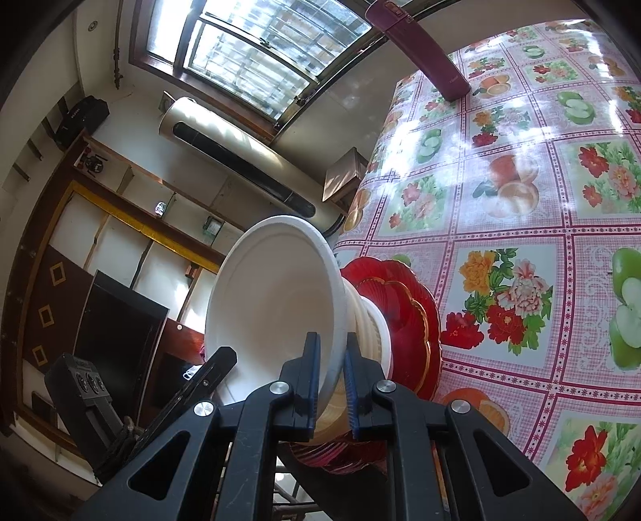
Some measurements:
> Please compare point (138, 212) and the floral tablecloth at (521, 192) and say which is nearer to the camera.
Pretty sure it's the floral tablecloth at (521, 192).
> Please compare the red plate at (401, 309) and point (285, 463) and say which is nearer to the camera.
Pretty sure it's the red plate at (401, 309).
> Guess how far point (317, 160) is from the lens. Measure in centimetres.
The depth is 190 centimetres.
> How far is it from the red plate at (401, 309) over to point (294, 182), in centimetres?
approx 182 centimetres
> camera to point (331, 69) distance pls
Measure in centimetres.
It's 116 centimetres away.
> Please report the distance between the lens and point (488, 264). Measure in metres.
About 0.18 metres from the camera.
